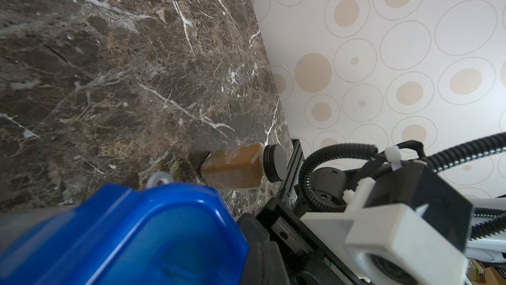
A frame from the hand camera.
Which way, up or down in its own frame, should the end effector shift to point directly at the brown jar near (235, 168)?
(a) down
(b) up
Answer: a
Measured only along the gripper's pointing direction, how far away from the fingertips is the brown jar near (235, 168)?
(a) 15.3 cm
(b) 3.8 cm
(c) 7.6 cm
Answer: a
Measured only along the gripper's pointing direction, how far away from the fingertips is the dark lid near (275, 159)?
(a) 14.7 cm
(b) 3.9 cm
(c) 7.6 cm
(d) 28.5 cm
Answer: a
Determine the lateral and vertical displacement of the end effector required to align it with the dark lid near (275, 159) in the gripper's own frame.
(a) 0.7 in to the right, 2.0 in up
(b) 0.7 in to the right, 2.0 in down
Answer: b
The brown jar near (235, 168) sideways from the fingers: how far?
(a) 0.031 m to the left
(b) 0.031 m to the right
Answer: a
